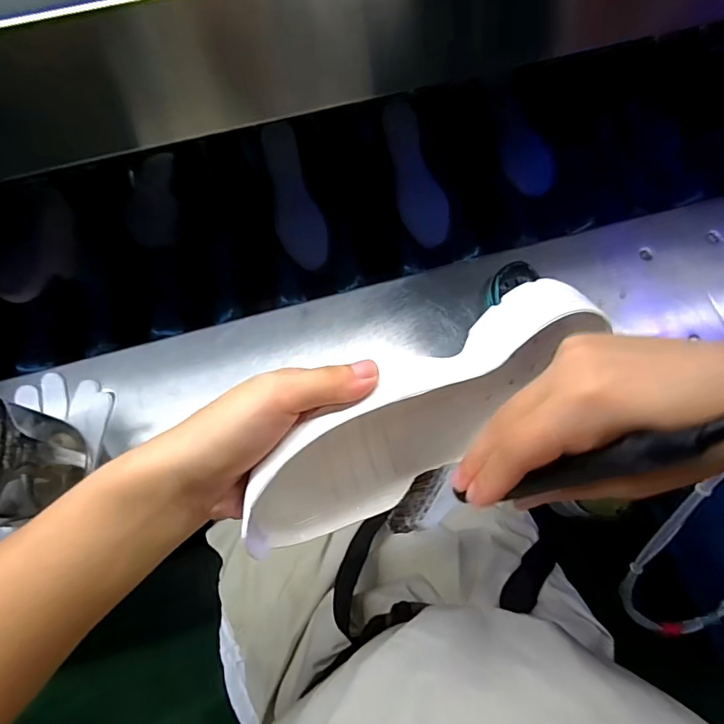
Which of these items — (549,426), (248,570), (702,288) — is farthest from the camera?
(702,288)

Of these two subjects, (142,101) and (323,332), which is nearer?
(323,332)

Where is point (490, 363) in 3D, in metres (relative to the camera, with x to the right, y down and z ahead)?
(0.069, 0.001, 0.247)

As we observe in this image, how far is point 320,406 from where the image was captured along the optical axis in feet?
0.716

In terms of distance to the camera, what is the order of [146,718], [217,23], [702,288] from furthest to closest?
[146,718], [702,288], [217,23]

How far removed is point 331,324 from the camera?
0.631 meters

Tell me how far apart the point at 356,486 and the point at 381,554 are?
241mm

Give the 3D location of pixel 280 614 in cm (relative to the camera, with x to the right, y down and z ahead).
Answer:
(-8.4, 26.0, 47.6)

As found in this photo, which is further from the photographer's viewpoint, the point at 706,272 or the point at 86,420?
the point at 706,272

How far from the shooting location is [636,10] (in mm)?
728

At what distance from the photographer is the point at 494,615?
28.1 centimetres

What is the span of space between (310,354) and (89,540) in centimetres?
42.5

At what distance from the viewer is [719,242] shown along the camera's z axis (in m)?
0.693

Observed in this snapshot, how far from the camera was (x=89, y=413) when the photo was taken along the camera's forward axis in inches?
23.34

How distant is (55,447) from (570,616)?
580mm

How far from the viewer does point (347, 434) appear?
9.60 inches

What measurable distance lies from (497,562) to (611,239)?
0.498 metres

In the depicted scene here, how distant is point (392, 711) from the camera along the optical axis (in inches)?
8.48

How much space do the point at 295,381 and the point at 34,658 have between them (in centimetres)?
17.4

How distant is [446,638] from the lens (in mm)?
262

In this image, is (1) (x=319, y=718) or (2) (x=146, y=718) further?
(2) (x=146, y=718)

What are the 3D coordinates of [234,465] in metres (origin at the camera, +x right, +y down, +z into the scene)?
(-0.057, 0.047, 0.207)

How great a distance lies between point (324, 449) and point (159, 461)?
0.260 feet
